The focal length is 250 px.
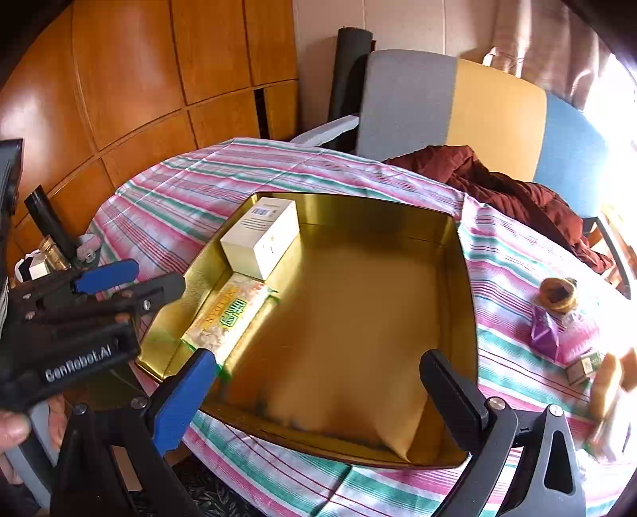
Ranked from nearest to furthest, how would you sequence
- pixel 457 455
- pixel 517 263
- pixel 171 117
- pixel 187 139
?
1. pixel 457 455
2. pixel 517 263
3. pixel 171 117
4. pixel 187 139

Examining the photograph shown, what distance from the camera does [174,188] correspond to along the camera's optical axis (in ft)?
1.63

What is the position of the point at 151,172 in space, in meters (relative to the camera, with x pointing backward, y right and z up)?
(-0.606, -0.540, 0.345)

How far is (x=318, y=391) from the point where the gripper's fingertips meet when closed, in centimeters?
9.1

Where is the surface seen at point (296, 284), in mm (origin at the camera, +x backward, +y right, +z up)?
(-277, -24, -6)

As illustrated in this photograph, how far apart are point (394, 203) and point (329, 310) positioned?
0.15m

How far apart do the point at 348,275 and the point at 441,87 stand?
890mm

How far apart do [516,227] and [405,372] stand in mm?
365

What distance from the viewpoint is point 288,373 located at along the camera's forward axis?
210 millimetres

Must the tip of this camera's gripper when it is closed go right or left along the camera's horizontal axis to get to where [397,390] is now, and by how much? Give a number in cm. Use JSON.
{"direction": "right", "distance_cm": 6.9}

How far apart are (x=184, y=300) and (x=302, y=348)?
133 mm

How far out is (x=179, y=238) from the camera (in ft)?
1.17

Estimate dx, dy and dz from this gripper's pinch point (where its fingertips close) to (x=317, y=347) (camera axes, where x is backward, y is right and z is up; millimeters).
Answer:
(-96, -1, -28)

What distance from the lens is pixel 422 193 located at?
0.39m

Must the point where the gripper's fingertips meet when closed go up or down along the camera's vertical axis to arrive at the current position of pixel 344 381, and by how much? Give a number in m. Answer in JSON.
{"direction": "down", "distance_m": 0.054}

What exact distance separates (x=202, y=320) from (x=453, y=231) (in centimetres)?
29.1

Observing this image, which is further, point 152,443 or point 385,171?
point 385,171

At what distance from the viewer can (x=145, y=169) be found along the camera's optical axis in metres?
0.65

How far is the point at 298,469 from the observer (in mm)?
149

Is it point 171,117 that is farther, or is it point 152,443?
point 171,117

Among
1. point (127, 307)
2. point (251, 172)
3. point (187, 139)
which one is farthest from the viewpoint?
point (187, 139)

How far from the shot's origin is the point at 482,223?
13.60 inches

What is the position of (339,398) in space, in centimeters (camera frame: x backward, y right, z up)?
(-19.2, 1.9, -10.2)

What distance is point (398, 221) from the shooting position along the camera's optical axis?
0.983 ft

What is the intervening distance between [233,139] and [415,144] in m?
0.68

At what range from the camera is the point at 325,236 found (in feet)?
1.07

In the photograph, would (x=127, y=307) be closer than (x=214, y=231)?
Yes
